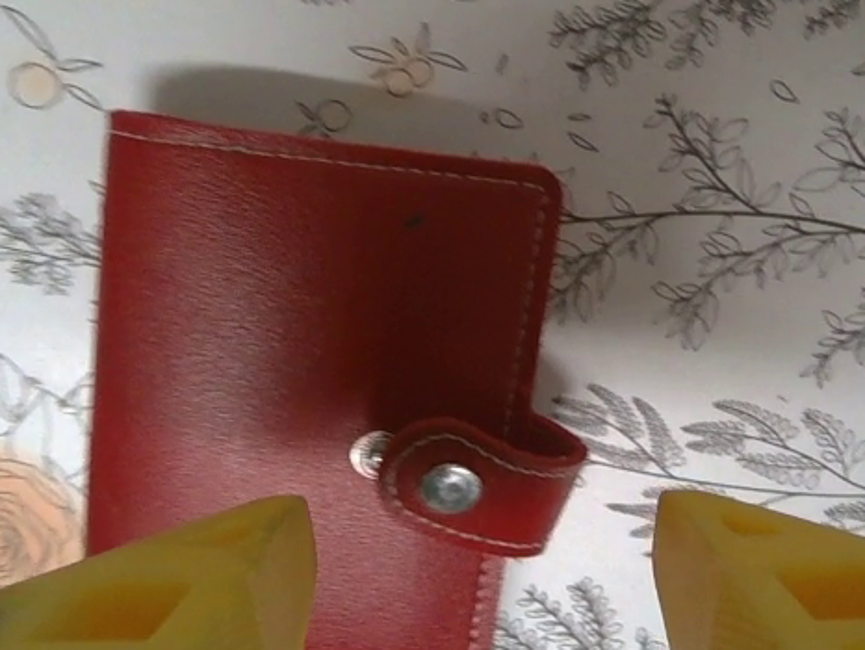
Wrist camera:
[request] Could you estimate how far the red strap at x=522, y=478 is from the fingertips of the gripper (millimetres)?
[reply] 24
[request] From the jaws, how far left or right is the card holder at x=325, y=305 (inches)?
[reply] left: 1.0
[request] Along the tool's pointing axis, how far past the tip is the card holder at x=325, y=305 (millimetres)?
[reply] 34
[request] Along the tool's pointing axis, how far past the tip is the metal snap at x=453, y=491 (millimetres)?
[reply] 17
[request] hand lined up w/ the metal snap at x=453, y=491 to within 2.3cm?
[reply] yes
